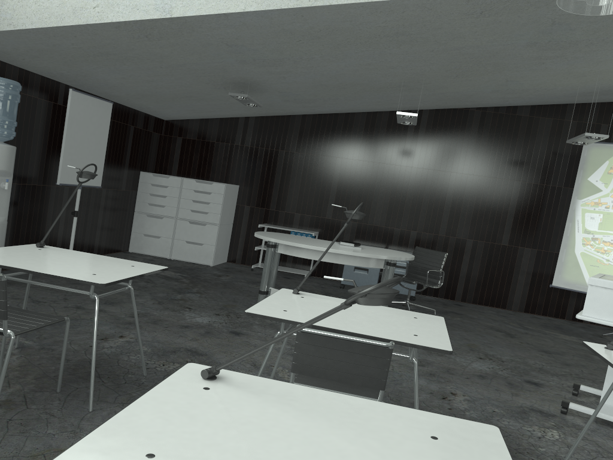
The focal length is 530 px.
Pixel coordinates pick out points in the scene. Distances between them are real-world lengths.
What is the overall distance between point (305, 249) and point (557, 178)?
4.11m

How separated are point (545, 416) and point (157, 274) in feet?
14.5

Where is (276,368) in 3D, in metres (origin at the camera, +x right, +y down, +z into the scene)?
(-0.17, 0.76, 2.92)

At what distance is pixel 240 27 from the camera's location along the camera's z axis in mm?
4009

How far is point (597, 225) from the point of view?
6270 mm

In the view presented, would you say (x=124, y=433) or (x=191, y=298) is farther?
(x=191, y=298)

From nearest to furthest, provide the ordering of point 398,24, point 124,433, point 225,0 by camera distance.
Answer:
1. point 124,433
2. point 225,0
3. point 398,24

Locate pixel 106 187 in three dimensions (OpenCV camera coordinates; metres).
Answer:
(-2.57, -0.55, 6.84)

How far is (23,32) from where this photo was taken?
161 inches

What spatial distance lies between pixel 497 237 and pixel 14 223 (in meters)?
5.87

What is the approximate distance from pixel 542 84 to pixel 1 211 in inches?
221

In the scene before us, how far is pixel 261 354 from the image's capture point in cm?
385

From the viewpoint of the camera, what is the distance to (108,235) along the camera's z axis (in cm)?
710

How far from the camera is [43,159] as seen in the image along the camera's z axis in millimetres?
5581

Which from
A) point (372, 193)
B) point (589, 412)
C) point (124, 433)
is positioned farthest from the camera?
point (372, 193)

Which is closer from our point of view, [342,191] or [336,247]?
[336,247]

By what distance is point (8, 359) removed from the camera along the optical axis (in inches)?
90.8

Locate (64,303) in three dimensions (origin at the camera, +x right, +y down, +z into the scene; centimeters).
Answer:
(-202, 62, 444)

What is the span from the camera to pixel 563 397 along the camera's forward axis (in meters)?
3.88

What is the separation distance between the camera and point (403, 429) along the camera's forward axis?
4.43 feet

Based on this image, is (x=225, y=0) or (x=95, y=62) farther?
(x=95, y=62)

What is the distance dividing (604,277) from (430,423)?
9.19ft

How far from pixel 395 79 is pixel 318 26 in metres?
1.89
